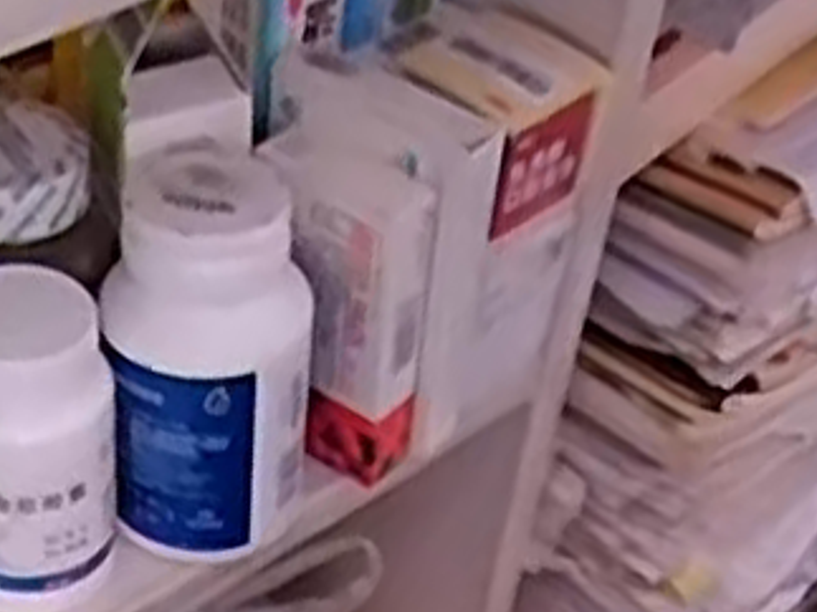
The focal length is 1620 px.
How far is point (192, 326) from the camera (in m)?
0.46
